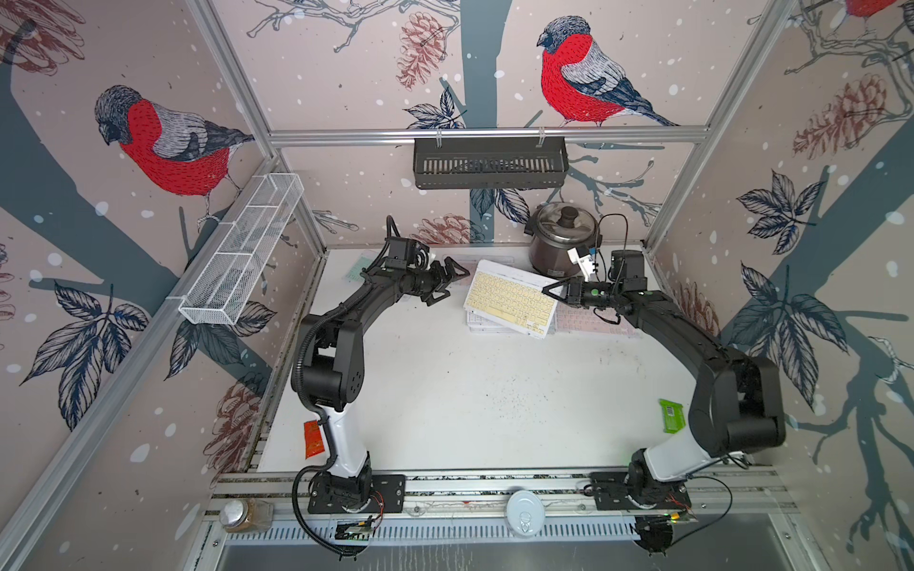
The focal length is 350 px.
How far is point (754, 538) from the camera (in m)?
0.704
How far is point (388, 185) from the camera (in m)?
1.096
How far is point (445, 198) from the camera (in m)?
1.142
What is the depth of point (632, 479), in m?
0.682
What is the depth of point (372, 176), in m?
1.073
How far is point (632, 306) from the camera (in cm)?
66.4
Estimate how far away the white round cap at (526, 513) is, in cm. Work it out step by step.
Actual size ≈ 7.7 cm
Opposite edges: (506, 513), (545, 513)
Size in the image = 545 − 506 = 39 px
Depth = focal length × actual size / size in the image = 350 × 7.7 / 39 = 69.1 cm
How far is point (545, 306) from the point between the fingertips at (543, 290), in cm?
3.9
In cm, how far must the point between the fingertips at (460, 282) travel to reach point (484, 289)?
6.8
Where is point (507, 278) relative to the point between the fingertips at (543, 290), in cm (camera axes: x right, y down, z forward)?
-8.2, -3.0, 5.7
